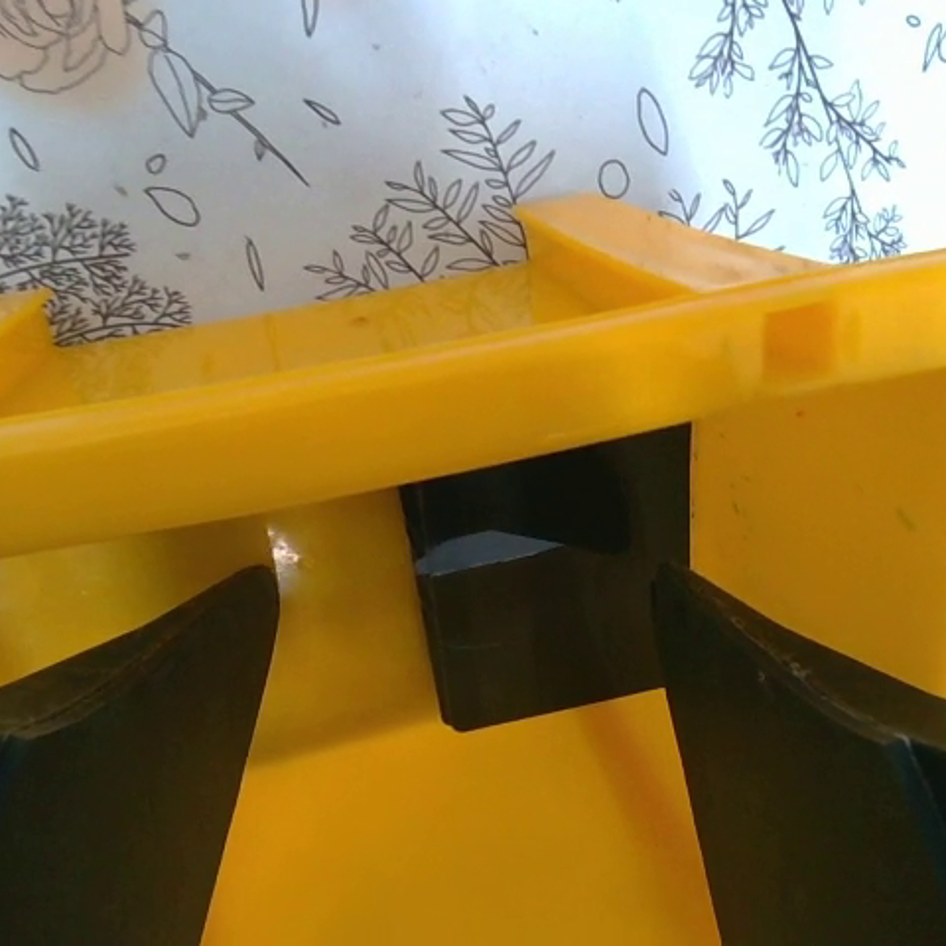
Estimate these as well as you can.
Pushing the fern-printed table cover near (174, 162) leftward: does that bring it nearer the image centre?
no

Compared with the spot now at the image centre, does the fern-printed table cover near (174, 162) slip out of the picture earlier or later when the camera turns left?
later

